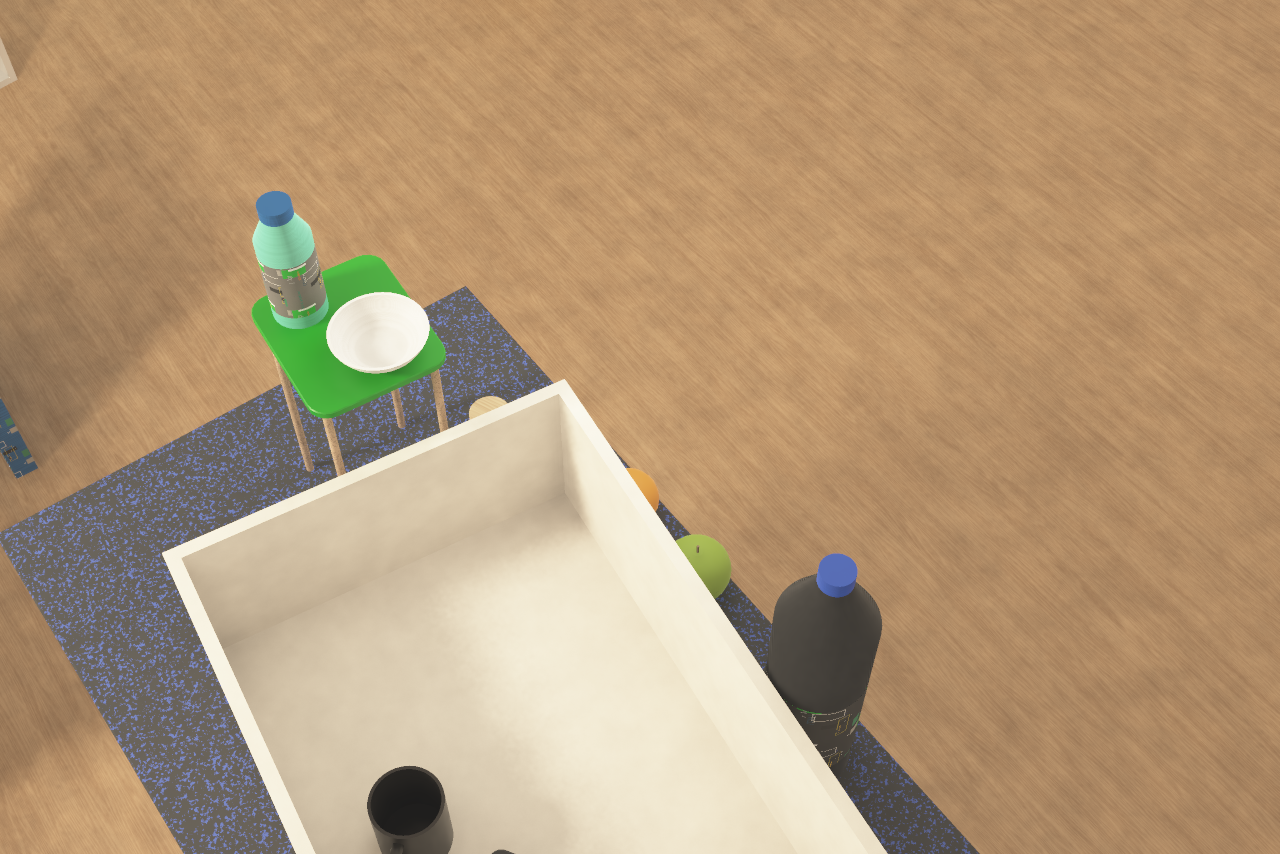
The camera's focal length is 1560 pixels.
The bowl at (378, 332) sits 1.41 metres from the camera.
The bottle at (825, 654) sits 1.23 metres from the camera.
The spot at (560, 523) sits 1.59 metres from the camera.
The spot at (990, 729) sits 2.19 metres from the camera.
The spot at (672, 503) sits 2.42 metres from the camera.
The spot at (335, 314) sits 1.39 metres from the camera.
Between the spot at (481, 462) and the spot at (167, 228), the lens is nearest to the spot at (481, 462).
